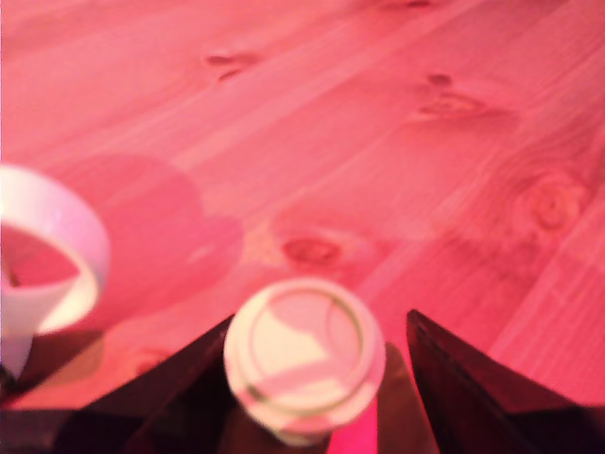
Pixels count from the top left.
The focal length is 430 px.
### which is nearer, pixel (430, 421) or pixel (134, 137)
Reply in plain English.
Checking pixel (430, 421) against pixel (134, 137), the one with less depth is pixel (430, 421).

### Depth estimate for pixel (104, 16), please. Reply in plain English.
Pixel (104, 16) has a depth from the camera of 28.2 cm.

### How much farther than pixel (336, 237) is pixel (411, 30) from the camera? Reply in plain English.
The depth of pixel (411, 30) exceeds that of pixel (336, 237) by 12.3 cm.

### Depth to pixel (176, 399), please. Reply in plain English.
The estimated depth of pixel (176, 399) from the camera is 8.7 cm.

